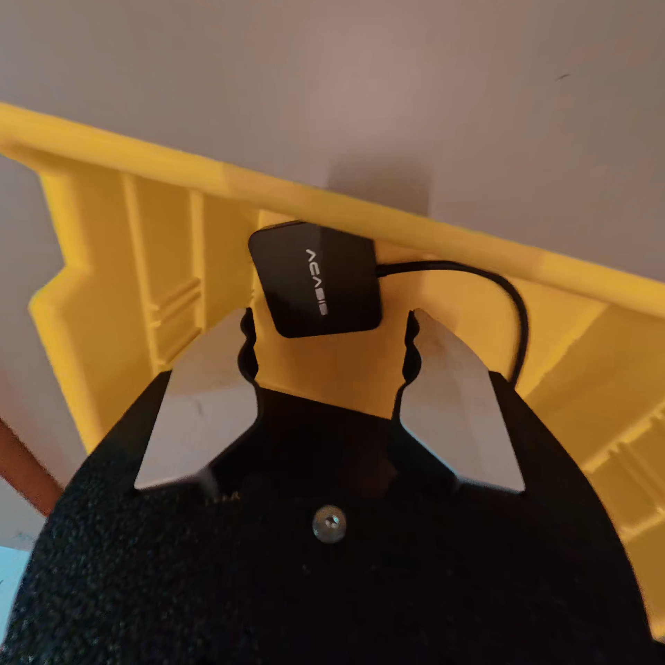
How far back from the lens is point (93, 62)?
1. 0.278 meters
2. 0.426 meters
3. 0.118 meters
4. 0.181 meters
3.
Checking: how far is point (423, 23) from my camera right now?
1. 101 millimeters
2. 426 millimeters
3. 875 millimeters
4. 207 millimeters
1.
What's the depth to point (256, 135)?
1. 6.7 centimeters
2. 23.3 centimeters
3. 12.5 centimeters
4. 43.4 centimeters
3.
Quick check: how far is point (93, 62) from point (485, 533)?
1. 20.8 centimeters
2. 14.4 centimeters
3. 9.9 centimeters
1.
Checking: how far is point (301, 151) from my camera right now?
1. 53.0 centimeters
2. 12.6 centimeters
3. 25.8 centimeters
2.
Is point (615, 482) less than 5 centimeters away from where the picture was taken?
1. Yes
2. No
2.
